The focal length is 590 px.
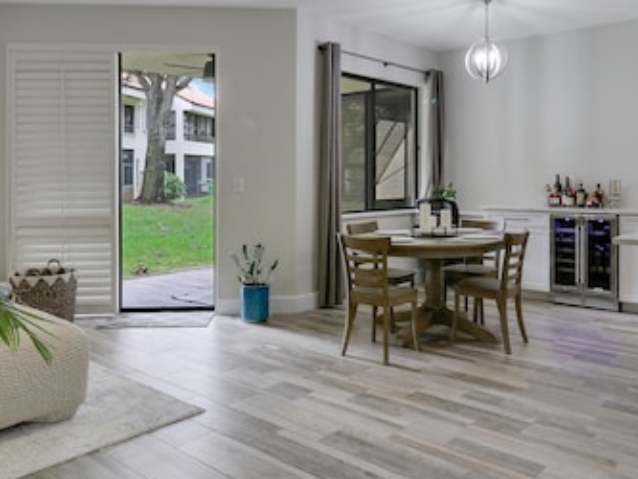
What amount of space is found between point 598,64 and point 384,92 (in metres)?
2.26

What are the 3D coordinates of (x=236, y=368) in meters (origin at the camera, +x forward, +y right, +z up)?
(3.97, -0.54, -0.84)

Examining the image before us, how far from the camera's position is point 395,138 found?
22.9ft

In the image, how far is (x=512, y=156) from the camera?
259 inches

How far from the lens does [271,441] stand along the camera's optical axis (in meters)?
2.90

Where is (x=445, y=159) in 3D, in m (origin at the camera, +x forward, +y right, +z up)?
(7.09, 1.53, 0.98)

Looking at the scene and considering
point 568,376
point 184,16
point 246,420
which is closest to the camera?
point 246,420

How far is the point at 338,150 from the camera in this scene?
18.5 feet

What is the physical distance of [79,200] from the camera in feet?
17.2

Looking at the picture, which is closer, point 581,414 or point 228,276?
point 581,414

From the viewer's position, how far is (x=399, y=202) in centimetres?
701

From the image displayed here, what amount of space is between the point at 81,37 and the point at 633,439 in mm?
5068

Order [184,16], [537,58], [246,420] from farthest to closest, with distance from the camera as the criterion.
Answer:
[537,58] > [184,16] > [246,420]

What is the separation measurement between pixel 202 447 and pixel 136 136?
426 cm

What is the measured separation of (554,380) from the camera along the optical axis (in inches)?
147

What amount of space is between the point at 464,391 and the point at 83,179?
3.69 meters

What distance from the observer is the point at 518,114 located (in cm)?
647

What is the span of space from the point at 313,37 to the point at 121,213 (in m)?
2.42

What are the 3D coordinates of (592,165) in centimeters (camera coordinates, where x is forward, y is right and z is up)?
(602, 281, 77)

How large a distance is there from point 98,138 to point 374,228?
258 cm

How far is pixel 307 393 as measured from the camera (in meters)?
3.52

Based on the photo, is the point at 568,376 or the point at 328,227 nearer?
the point at 568,376

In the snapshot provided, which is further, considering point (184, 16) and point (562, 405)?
point (184, 16)
